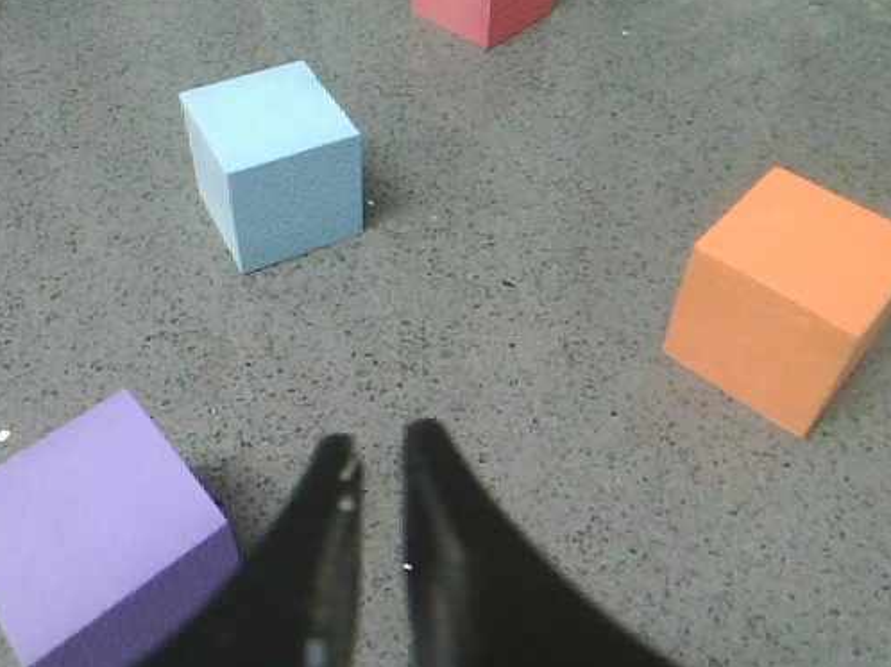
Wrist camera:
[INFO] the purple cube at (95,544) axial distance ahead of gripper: 10.1 centimetres
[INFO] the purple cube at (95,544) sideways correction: 8.0 centimetres to the left
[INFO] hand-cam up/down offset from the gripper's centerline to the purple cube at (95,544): 8.9 centimetres down
